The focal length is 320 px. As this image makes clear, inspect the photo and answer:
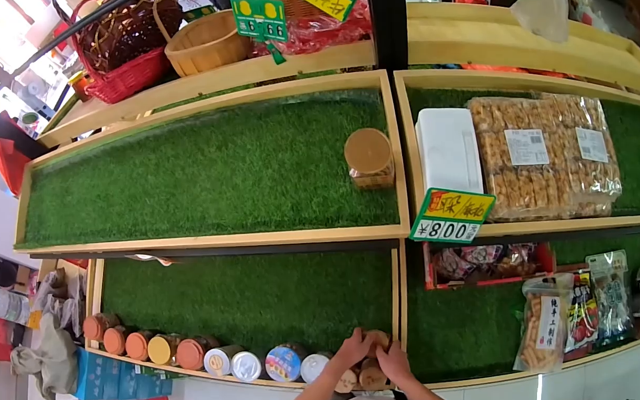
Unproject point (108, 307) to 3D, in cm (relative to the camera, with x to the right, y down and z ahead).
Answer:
(-81.3, 40.9, 99.6)

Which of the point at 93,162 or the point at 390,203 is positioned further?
the point at 93,162

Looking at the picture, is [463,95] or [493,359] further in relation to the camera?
[493,359]

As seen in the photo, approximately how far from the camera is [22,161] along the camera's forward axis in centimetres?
75.1

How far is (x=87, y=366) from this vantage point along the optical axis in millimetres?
919

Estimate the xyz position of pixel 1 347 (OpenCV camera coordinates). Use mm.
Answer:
(-2908, 1304, 1596)

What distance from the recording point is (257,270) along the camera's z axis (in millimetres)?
972

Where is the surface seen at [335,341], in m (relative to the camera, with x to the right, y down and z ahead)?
(0.055, 0.406, 0.867)

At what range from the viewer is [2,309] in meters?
1.374

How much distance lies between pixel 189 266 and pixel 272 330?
364mm

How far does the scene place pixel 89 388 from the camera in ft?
2.906

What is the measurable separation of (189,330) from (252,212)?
0.597 meters

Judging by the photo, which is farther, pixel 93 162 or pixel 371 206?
pixel 93 162

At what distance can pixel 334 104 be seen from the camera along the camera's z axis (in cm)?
64.4

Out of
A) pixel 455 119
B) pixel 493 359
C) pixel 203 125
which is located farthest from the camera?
pixel 493 359

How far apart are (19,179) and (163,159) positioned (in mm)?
667

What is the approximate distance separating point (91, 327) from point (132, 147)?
709mm

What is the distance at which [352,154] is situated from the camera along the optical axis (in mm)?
481

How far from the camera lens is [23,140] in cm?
81.1

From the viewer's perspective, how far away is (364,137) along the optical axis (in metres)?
0.480

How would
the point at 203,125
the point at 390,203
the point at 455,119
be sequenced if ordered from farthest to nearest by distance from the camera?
the point at 203,125
the point at 390,203
the point at 455,119

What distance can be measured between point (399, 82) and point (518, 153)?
0.261 meters

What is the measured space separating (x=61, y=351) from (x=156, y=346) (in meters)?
0.516
